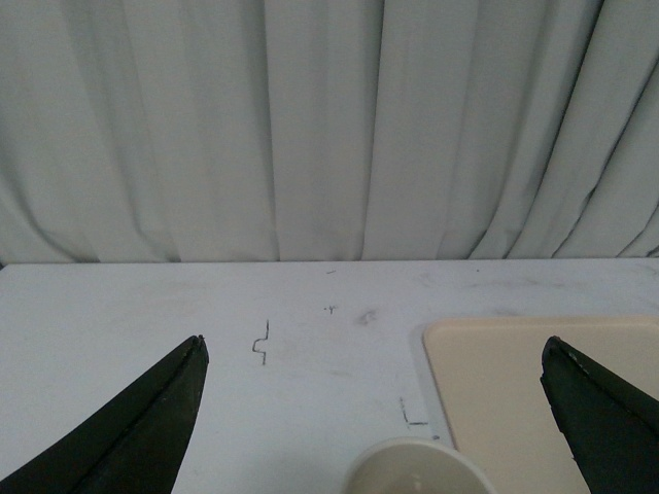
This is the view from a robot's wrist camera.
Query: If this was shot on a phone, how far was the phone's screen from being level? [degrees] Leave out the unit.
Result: 60
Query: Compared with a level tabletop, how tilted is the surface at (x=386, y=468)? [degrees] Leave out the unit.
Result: 76
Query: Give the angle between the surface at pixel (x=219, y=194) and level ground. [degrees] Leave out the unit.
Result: 81
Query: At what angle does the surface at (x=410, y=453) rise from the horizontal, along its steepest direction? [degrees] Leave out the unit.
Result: 77
